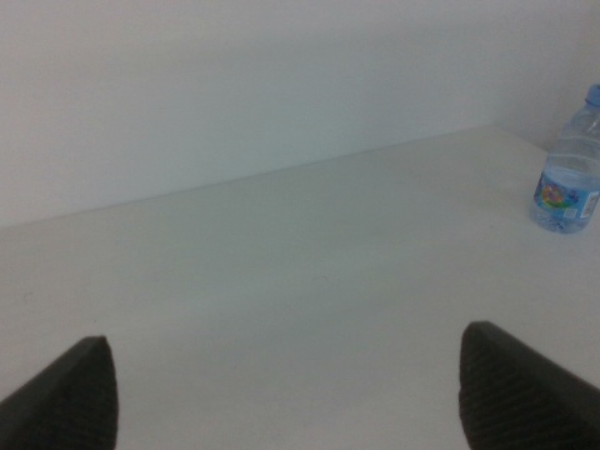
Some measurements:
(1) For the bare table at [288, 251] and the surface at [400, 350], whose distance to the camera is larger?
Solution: bare table at [288, 251]
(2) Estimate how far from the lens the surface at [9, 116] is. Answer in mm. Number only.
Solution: 540
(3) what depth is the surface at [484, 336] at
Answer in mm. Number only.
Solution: 109
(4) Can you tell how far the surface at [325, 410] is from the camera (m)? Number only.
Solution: 0.442
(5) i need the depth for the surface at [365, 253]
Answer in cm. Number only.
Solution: 63.6
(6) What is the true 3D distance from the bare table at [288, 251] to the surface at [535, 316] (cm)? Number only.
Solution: 25.6
